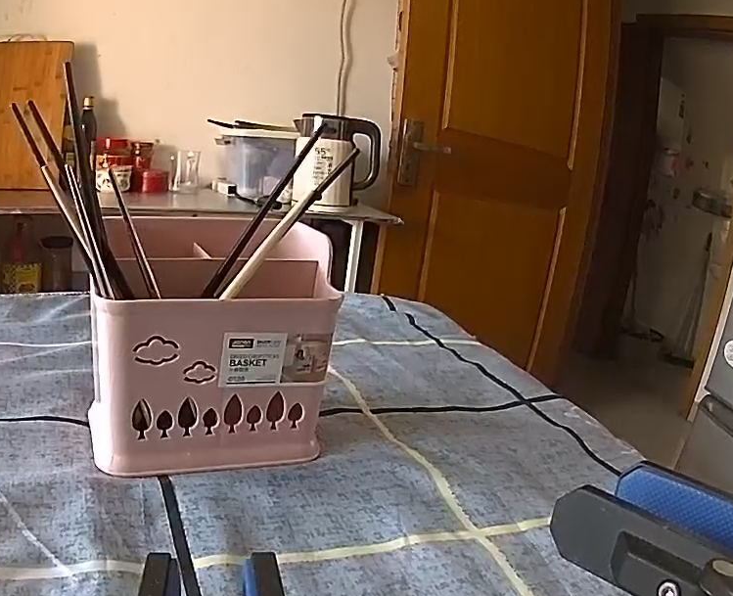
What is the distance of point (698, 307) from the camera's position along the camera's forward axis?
3.79 metres

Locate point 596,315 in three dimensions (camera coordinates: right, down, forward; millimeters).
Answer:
(1316, 49, 3258)

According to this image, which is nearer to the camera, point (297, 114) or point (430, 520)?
point (430, 520)

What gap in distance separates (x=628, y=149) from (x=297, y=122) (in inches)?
93.02

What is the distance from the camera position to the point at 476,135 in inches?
66.53

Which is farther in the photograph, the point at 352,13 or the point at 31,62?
the point at 352,13

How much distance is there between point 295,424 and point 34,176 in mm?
1423

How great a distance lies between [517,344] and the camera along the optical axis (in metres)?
1.99

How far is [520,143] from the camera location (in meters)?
1.76

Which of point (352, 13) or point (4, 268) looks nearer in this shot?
point (4, 268)

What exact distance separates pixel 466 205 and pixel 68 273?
1.15 m

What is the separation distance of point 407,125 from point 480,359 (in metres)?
1.09

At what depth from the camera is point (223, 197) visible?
1.57m

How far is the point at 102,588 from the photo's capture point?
0.23 m

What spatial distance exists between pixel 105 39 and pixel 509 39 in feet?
3.79

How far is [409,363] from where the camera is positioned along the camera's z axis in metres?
0.58

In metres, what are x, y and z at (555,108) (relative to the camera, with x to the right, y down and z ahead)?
(0.618, -0.611, 1.790)

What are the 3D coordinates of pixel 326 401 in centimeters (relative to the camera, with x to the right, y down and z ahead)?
(-3.1, 8.1, 46.6)

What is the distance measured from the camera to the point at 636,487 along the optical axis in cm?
16.0

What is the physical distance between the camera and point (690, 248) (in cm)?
361.5

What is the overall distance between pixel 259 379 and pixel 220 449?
0.05 metres

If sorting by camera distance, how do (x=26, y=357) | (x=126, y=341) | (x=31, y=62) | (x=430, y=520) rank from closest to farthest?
(x=126, y=341)
(x=430, y=520)
(x=26, y=357)
(x=31, y=62)

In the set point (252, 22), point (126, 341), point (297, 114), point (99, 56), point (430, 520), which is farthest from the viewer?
point (297, 114)
